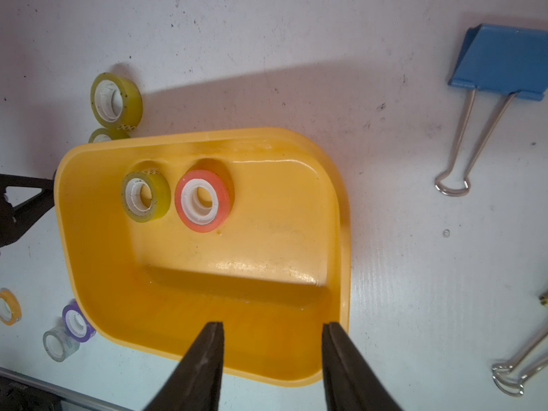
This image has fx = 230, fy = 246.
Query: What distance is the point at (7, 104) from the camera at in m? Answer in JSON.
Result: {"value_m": 0.301}
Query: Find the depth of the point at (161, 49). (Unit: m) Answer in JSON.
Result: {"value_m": 0.221}
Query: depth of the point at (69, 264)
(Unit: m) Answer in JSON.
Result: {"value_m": 0.213}
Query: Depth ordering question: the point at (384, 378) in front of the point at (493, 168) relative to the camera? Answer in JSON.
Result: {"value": false}
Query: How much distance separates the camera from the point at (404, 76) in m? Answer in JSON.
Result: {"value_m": 0.164}
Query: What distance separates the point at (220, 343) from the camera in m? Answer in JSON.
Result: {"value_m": 0.092}
